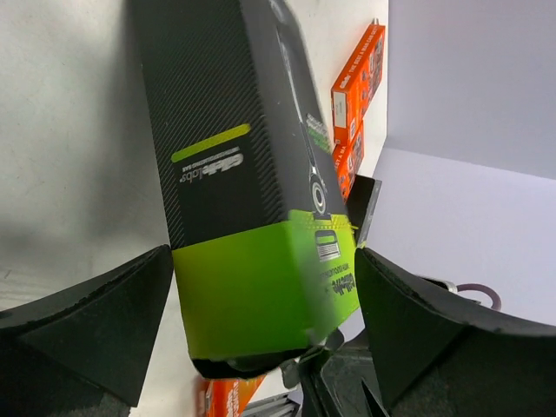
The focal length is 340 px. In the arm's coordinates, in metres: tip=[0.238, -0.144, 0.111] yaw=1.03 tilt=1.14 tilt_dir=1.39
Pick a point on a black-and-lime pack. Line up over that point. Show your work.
Black-and-lime pack: pixel (259, 228)
Where the gripper would land: (264, 251)
Gap right in the image ≈ -0.014 m
Gap up in the image ≈ 0.023 m
Image right, in the arm's axes = (cos(yaw), sin(yaw)) = (cos(1.03), sin(1.03)) = (0.515, 0.857)
Image up, in the arm's axes = (-sin(yaw), cos(yaw)) = (-0.857, 0.515)
Move = gap right * image right + gap up * image up = -0.014 * (0.515, 0.857) + 0.023 * (-0.857, 0.515) = (-0.027, 0.000) m
Target = tip + move = (0.238, -0.144) + (-0.027, 0.000) = (0.211, -0.144) m
Length of the move = sqrt((-0.027)^2 + 0.000^2) = 0.027 m
Lined up to begin with (within 0.02 m)? 0.027 >= 0.02, so no
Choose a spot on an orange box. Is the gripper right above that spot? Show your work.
Orange box: pixel (354, 89)
Where the gripper would land: (264, 251)
Gap right in the image ≈ 0.377 m
Gap up in the image ≈ -0.009 m (measured in the arm's xy plane; from this camera angle, the point appears above the landing spot)
Image right, in the arm's axes = (cos(yaw), sin(yaw)) = (cos(1.03), sin(1.03)) = (0.515, 0.857)
Image up, in the arm's axes = (-sin(yaw), cos(yaw)) = (-0.857, 0.515)
Move = gap right * image right + gap up * image up = 0.377 * (0.515, 0.857) + (-0.009) * (-0.857, 0.515) = (0.202, 0.318) m
Target = tip + move = (0.238, -0.144) + (0.202, 0.318) = (0.440, 0.174) m
Length of the move = sqrt(0.202^2 + 0.318^2) = 0.377 m
Lined up (within 0.02 m)? 0.377 >= 0.02, so no
